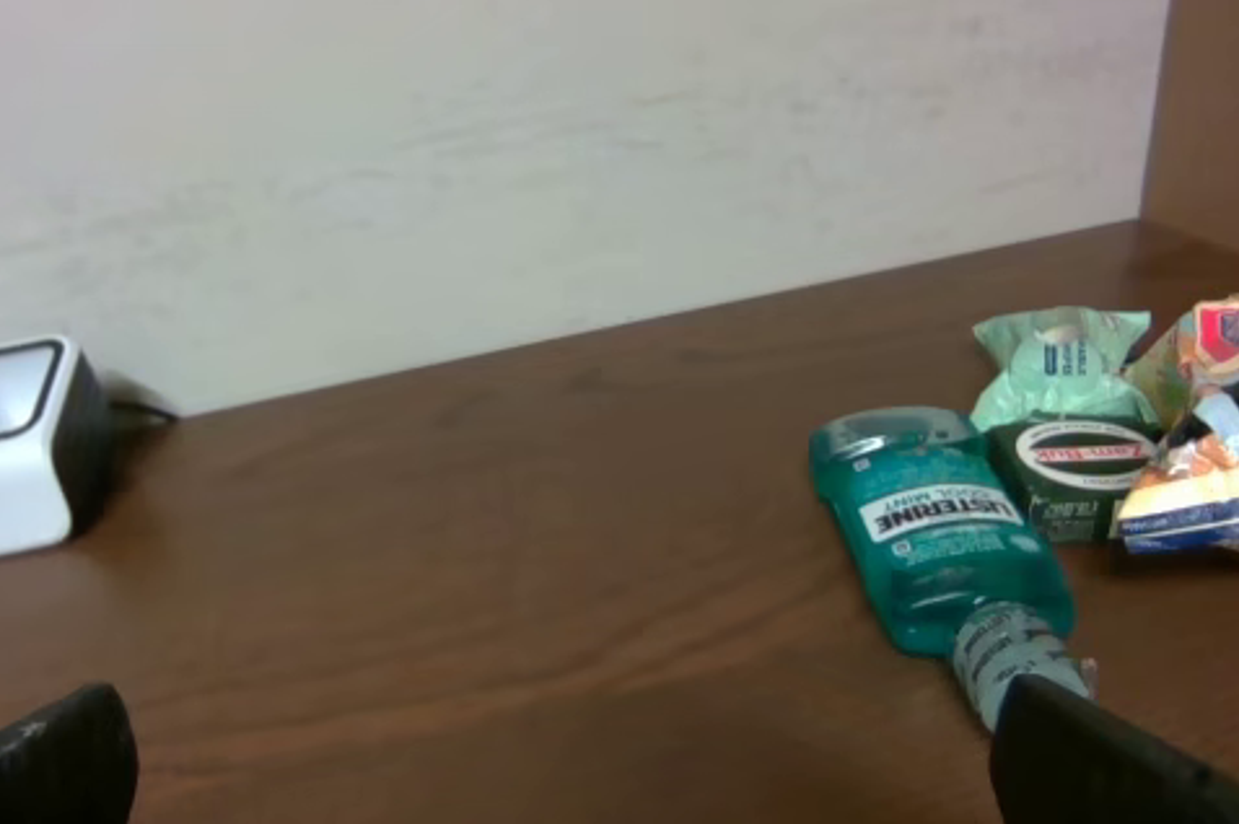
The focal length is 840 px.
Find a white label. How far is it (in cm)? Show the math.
Location: (942, 503)
Edges: (863, 520), (1006, 499)
Apparent size = √((1006 − 863)² + (520 − 499)²) = 145 px
Physical size ≈ 5.6 cm
Distance = focal length × physical size ÷ apparent size = 840 × 5.6 ÷ 145 = 32.4 cm
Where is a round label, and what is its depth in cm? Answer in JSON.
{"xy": [1087, 452], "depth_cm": 36.7}
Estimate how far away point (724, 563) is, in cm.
37.7
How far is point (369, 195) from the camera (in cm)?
54.4
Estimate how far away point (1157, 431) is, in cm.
37.3
